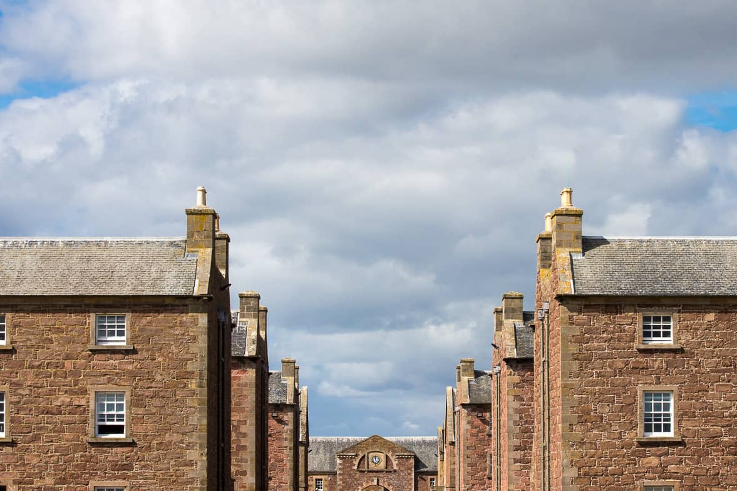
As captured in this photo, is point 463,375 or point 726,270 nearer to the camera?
point 726,270

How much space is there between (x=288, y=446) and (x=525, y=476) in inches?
805

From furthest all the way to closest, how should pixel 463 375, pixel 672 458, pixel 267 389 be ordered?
pixel 463 375
pixel 267 389
pixel 672 458

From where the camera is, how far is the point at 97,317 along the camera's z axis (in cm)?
4336

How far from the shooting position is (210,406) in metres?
44.1

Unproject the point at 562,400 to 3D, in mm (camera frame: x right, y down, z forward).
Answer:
(6068, 4844, 42635)

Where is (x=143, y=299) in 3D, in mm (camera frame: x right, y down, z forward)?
(-7099, 1706, 43145)

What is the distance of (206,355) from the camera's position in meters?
43.2

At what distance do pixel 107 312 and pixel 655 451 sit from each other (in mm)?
17766

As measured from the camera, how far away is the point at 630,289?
142ft

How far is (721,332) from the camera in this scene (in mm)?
42963

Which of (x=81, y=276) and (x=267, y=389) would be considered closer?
(x=81, y=276)

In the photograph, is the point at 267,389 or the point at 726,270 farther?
the point at 267,389

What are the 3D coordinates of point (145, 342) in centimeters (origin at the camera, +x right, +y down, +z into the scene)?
(-702, 307, 4316)

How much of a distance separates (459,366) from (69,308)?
38.2 m

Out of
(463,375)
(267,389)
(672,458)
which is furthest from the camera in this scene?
(463,375)

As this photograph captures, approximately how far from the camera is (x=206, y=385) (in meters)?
43.1

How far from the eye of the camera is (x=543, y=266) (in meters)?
46.9

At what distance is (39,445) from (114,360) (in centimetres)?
351

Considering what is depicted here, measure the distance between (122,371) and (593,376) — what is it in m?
14.8

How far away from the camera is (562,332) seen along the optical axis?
4282cm

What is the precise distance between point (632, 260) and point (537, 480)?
29.5ft

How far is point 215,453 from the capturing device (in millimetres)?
45402
